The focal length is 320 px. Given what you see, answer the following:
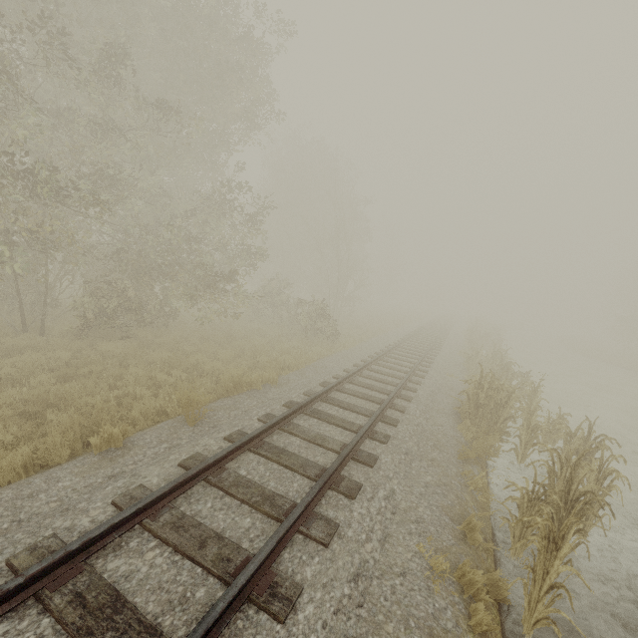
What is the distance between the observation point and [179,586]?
3.09m

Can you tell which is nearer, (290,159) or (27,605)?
(27,605)

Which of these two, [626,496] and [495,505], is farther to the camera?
[626,496]

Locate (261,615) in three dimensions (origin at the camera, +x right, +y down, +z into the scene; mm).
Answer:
(-530, 2742, 2949)

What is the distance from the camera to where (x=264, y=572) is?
130 inches

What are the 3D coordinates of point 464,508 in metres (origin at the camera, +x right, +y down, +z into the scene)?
(2.44, 3.19, 5.36)

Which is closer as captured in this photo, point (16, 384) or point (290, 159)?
point (16, 384)

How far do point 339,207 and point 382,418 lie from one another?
65.3ft

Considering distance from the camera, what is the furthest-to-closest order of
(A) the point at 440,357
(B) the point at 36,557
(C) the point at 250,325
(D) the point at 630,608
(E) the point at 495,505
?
(C) the point at 250,325 > (A) the point at 440,357 > (E) the point at 495,505 > (D) the point at 630,608 > (B) the point at 36,557

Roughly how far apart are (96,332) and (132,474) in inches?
353

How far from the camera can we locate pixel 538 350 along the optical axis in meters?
33.4

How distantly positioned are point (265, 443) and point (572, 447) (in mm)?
7322

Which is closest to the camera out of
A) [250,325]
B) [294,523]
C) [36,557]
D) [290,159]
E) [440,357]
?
[36,557]

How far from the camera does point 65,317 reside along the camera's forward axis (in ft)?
43.7

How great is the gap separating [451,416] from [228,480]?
676 centimetres

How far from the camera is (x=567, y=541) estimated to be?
149 inches

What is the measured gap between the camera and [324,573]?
3.47 meters

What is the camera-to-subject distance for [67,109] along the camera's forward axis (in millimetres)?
9805

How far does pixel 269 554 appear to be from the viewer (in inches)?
133

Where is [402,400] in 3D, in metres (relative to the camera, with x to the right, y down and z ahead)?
(2.41, 2.35, 9.23)

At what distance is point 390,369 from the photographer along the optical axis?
12398mm

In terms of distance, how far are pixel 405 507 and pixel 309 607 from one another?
7.71 ft

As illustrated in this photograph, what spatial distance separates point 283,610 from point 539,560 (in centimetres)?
304
